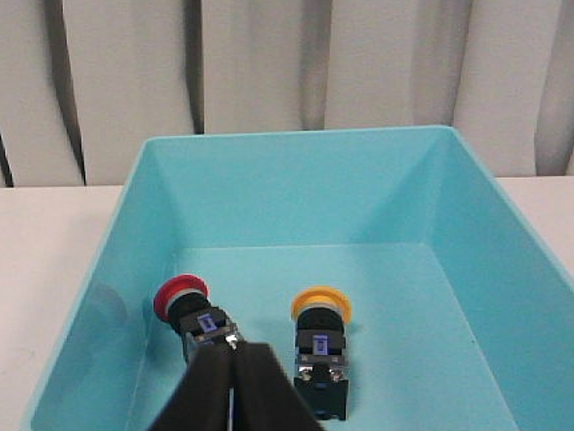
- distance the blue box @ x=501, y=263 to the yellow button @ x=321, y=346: 11.9 cm
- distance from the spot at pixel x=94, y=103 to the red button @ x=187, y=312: 30.4 cm
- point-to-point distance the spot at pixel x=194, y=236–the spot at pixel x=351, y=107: 20.7 cm
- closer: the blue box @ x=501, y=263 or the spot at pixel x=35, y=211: the blue box @ x=501, y=263
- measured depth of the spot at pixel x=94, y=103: 63.0 cm
